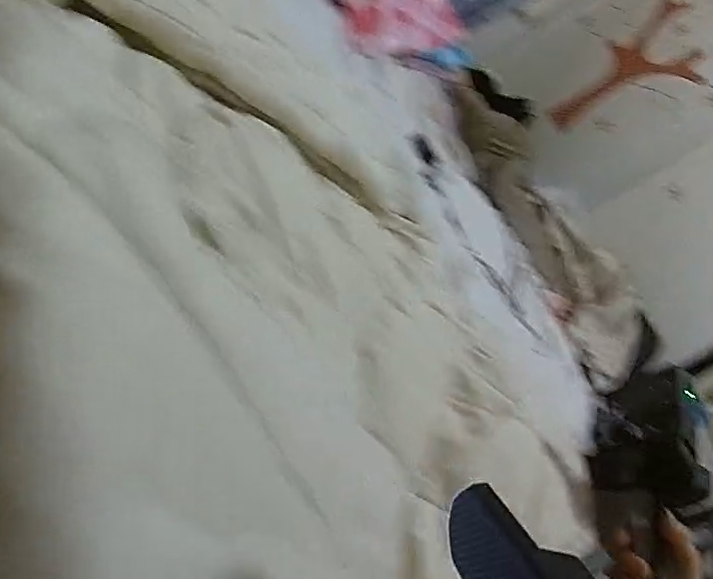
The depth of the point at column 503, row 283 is four feet.
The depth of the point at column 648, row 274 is six feet.
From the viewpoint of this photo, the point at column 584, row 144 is six feet away.
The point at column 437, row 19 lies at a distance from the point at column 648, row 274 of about three feet.
